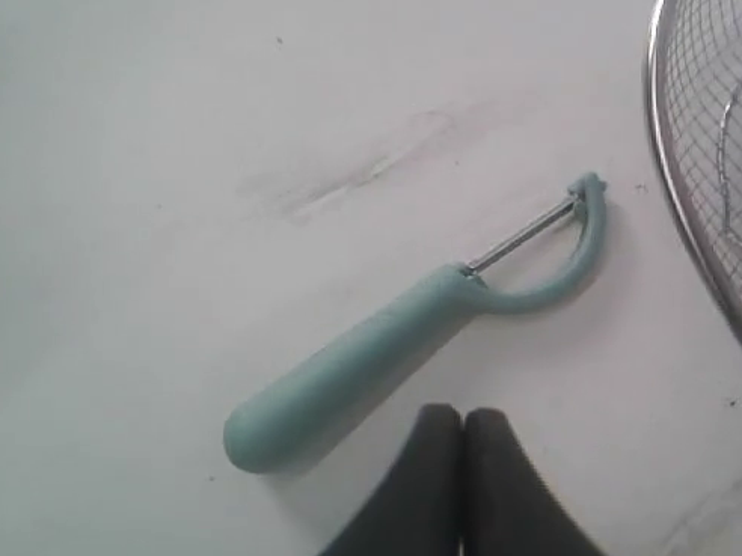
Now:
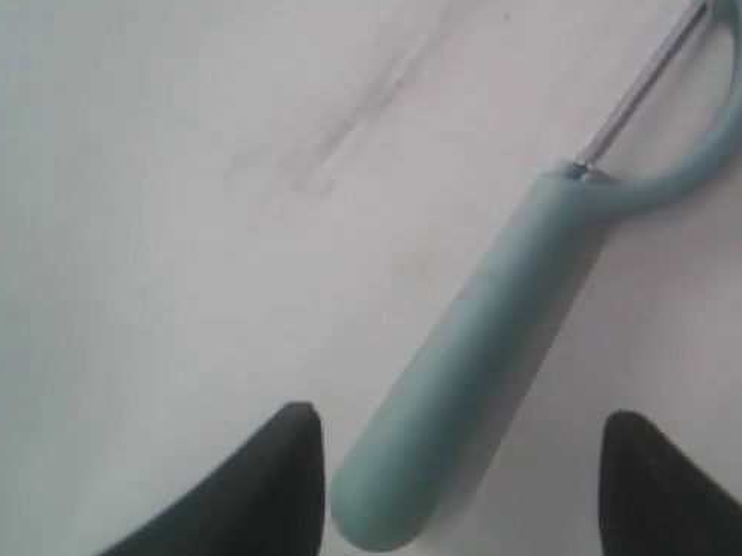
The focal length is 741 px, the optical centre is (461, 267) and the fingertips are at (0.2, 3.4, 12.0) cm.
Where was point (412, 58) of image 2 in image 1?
[391, 163]
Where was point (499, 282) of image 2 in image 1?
[398, 319]
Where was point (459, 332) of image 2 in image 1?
[360, 339]
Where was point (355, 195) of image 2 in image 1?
[320, 232]
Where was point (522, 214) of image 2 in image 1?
[424, 284]
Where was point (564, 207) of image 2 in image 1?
[453, 289]
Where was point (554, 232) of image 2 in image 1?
[440, 302]
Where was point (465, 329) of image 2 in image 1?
[365, 339]
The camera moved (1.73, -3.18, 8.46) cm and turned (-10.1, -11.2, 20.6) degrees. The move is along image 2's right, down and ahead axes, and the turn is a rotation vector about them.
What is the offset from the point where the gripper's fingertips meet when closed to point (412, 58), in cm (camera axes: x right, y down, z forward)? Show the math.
Same point in image 1: (391, 163)
Lens distortion: small
Corrected for the turn = (391, 163) rotated by (10.1, 11.2, -20.6) degrees = (476, 35)
Parallax in x = 476 − 412 = 64 px
Pixels from centre = 476 − 461 = 15 px
Depth = (focal length × move right − pixels from centre × move ahead) ÷ parallax = (741 × 1.73 − 15 × 8.46) ÷ 64 = (1281.93 − 126.9) ÷ 64 = 1155.03 ÷ 64 = 18.0 cm
Right of the camera = (x − centre x) × depth ÷ focal length = (412 − 461) × 18.0 ÷ 741 = -1.2 cm
Down from the camera = (y − centre y) × depth ÷ focal length = (58 − 267) × 18.0 ÷ 741 = -5.1 cm
Offset = (right, down, depth) − fingertips = (-1.2, -5.1, 18.0) − (0.2, 3.4, 12.0) = (-1.4, -8.5, 6.0) cm
Would closing now pinch that exact spot? no
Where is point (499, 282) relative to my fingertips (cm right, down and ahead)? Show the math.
Same point in image 1: (398, 319)
Lens distortion: small
Corrected for the turn = (398, 319) rotated by (10.1, 11.2, -20.6) degrees = (540, 183)
Parallax in y = 183 − 282 = -99 px
Pixels from centre = 183 − 267 = -84 px
Depth = (focal length × move down − pixels from centre × move ahead) ÷ parallax = (741 × (-3.18) − (-84) × 8.46) ÷ (-99) = (-2356.38 − (-710.64)) ÷ (-99) = -1645.74 ÷ (-99) = 16.6 cm
Right of the camera = (x − centre x) × depth ÷ focal length = (499 − 461) × 16.6 ÷ 741 = 0.9 cm
Down from the camera = (y − centre y) × depth ÷ focal length = (282 − 267) × 16.6 ÷ 741 = 0.3 cm
Offset = (right, down, depth) − fingertips = (0.9, 0.3, 16.6) − (0.2, 3.4, 12.0) = (0.7, -3.1, 4.6) cm
Would closing now pinch that exact spot? no
